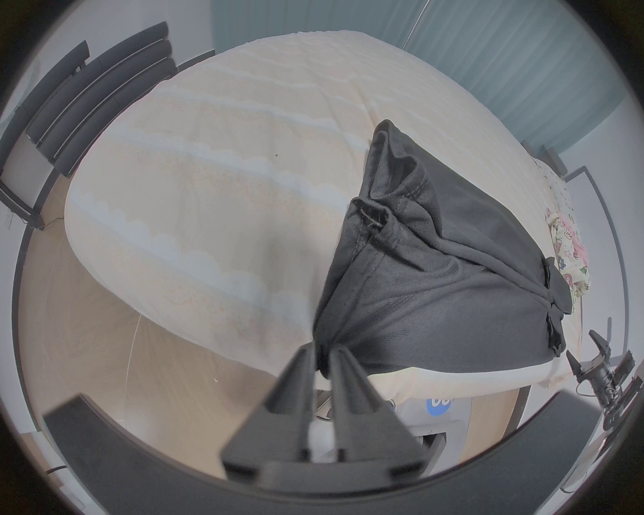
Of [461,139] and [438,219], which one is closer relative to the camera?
[438,219]

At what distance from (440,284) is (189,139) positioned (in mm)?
224

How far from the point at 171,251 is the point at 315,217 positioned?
89 mm

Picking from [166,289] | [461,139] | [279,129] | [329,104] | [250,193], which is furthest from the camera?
[461,139]

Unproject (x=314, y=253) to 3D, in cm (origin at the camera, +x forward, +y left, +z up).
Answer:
(10.0, 0.4, 0.2)

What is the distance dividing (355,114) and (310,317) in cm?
20.4

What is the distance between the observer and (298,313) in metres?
0.091

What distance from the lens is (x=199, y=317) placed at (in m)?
0.081

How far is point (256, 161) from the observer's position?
109mm

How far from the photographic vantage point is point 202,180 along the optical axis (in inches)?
3.80

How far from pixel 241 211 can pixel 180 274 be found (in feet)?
0.166

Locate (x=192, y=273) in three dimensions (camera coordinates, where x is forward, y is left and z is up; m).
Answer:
(0.082, 0.071, -0.009)

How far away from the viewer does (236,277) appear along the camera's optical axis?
0.287 feet

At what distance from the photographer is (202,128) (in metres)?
0.109

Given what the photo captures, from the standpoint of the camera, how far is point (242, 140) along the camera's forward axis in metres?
0.113

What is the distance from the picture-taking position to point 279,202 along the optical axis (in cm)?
10.4

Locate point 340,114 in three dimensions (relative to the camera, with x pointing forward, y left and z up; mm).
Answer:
(149, -21, 148)

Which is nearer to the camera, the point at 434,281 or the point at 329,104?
the point at 434,281

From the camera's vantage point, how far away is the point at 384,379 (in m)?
0.099

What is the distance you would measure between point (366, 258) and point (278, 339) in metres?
0.069

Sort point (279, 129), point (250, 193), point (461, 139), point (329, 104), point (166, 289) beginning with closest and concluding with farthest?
point (166, 289) < point (250, 193) < point (279, 129) < point (329, 104) < point (461, 139)

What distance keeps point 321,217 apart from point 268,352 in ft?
0.282

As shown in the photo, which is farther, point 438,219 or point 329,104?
point 329,104
